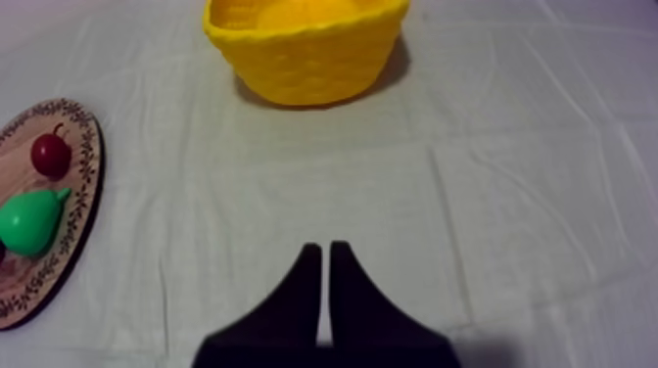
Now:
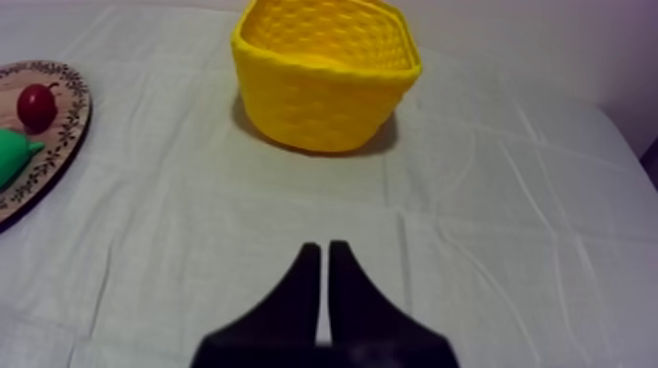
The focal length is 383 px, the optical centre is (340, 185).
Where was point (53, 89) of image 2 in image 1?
[59, 131]
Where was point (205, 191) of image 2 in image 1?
[230, 180]
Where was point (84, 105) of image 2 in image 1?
[93, 134]
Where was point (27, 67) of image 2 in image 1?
[30, 114]
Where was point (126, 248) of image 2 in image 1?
[175, 261]
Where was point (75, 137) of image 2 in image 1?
[95, 170]
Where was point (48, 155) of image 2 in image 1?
[77, 197]
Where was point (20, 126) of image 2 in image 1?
[42, 178]
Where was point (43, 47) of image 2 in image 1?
[38, 87]
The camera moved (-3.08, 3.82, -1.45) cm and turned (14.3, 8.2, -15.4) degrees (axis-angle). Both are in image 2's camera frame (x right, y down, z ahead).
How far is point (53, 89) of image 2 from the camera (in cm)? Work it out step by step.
In image 1: (59, 131)
Lens distortion: too large to triangulate
Depth by eye ≈ 36.0 cm
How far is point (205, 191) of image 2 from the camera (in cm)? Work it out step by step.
In image 1: (230, 180)
Lens distortion: small
With the camera's turn undone = (230, 180) rotated by (-14.3, -8.2, 15.4) degrees = (158, 239)
Disparity in y = 239 - 191 = 48 px
Pixels from centre = 239 - 185 = 54 px
Depth = (focal length * move down - pixels from centre * move ahead) / disparity = (383 * 3.82 - 54 * (-1.45)) / 48 = (1463.06 - (-78.3)) / 48 = 1541.36 / 48 = 32.1 cm
